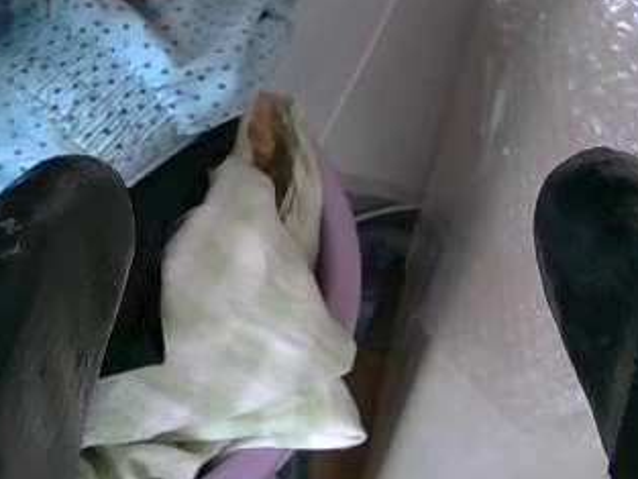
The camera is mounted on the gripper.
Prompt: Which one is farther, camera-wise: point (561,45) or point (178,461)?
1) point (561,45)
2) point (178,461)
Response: 1)

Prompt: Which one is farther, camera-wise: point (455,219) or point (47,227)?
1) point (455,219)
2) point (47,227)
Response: 1)

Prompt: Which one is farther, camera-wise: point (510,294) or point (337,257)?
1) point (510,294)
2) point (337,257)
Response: 1)

